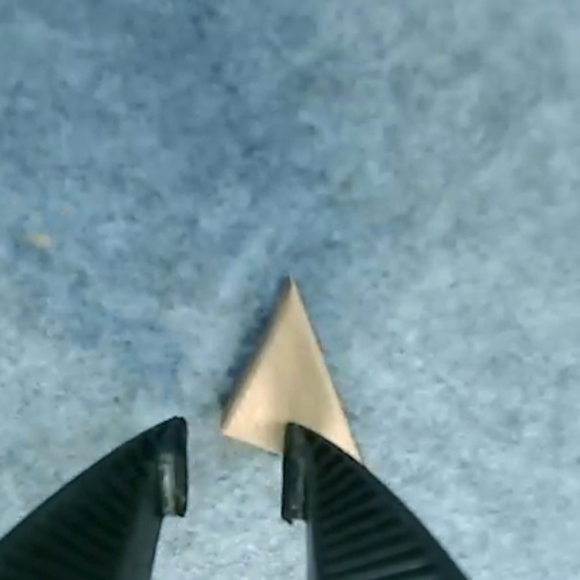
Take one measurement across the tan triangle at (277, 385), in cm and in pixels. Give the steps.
Real size ≈ 2.3 cm
Edge pixels: (224, 406), (326, 367)
Size in pixels = sqrt((326 - 224)^2 + (406 - 367)^2) = 109 px
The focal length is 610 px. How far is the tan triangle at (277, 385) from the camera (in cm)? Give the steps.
Depth = focal length * real size / size in pixels = 610 * 2.3 / 109 = 12.9 cm
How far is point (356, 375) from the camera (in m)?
0.121
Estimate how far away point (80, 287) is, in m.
0.117
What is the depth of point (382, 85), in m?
0.098
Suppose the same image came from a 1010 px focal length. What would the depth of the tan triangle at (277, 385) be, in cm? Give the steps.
Depth = focal length * real size / size in pixels = 1010 * 2.3 / 109 = 21.3 cm
